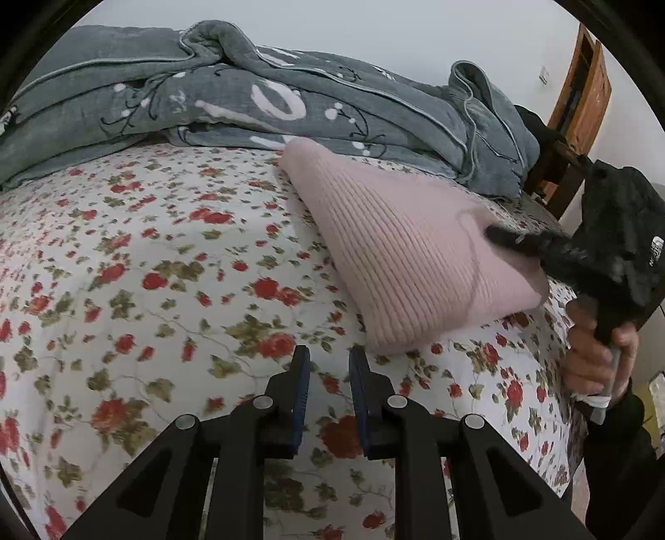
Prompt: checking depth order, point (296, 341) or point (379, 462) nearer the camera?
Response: point (379, 462)

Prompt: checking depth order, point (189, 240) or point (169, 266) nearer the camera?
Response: point (169, 266)

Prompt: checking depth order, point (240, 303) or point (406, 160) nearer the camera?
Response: point (240, 303)

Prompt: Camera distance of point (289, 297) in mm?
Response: approximately 168 millimeters

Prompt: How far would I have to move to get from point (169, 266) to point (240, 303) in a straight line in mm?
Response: approximately 63 millimeters

